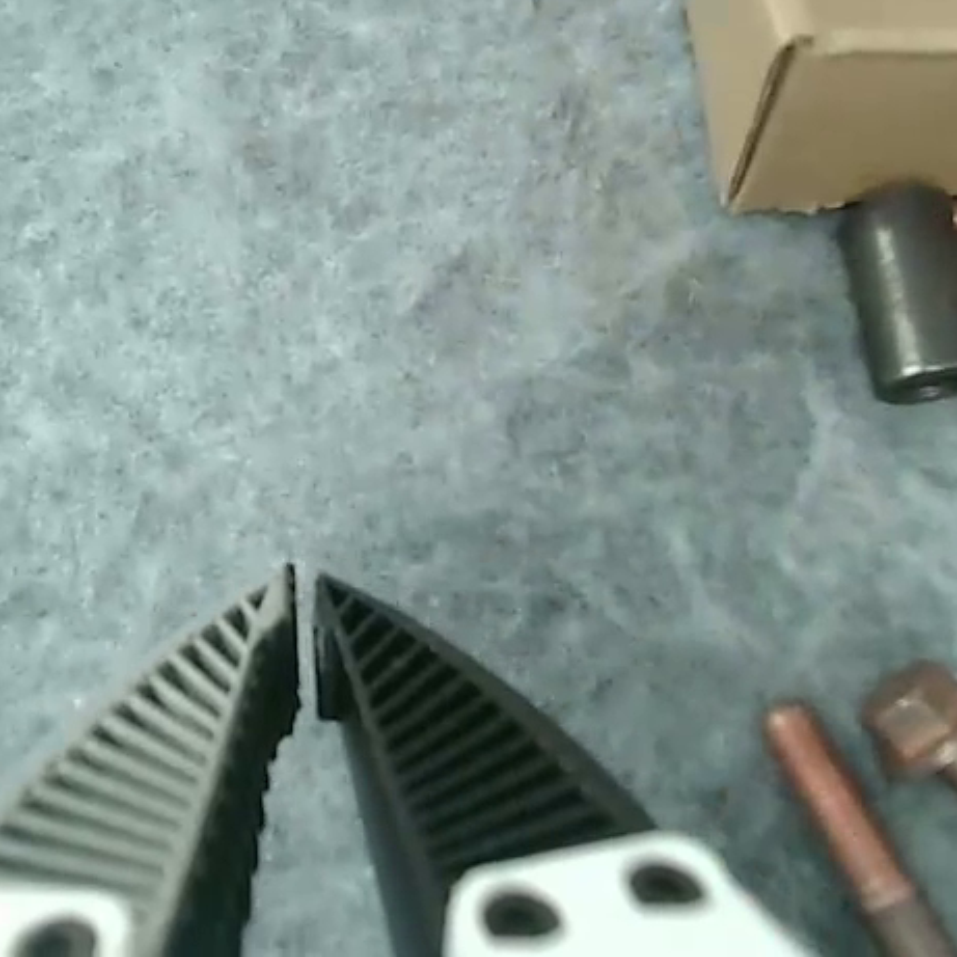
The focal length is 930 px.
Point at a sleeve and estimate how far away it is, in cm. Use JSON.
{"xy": [914, 295], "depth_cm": 15.0}
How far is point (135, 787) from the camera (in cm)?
9.0
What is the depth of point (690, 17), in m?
0.181
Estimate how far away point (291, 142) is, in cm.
18.7
